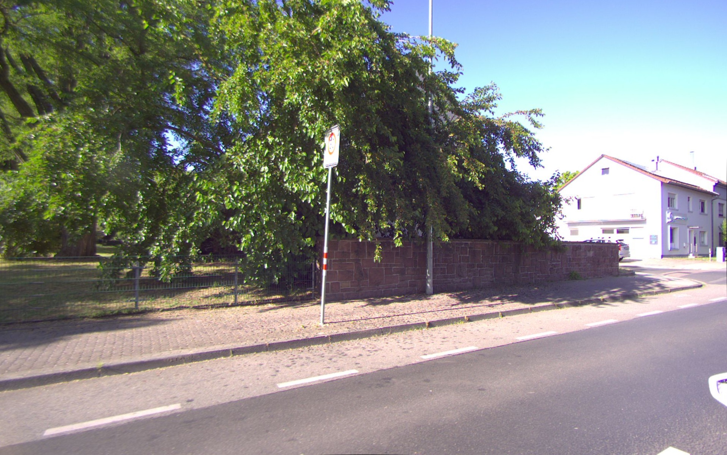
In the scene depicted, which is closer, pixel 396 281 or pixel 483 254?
pixel 396 281

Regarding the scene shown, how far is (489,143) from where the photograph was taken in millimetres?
10264

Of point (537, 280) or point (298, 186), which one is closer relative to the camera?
point (298, 186)

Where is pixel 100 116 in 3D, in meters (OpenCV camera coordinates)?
(-5.27, -2.16, 7.38)

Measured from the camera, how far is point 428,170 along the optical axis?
8.86 meters

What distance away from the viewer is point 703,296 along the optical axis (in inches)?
386

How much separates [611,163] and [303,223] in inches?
1362

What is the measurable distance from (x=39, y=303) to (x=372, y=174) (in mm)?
6307

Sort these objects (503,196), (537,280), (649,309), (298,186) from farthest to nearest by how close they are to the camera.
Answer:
(537,280)
(503,196)
(649,309)
(298,186)

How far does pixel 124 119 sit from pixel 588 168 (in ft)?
124

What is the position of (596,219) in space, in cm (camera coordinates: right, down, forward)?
(2131, -92, 3444)

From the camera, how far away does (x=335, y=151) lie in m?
6.32

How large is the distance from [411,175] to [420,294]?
113 inches

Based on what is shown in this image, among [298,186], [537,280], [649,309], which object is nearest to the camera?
[298,186]

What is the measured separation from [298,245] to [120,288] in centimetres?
374

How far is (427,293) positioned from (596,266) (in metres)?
9.18

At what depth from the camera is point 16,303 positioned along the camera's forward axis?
666cm

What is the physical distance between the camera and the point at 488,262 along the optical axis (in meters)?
11.6

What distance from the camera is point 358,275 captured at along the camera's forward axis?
362 inches

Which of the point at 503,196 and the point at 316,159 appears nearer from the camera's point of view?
the point at 316,159

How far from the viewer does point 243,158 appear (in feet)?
25.8

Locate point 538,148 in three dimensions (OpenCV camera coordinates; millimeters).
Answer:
(4715, -2162, 10225)

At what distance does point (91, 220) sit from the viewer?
25.5 ft
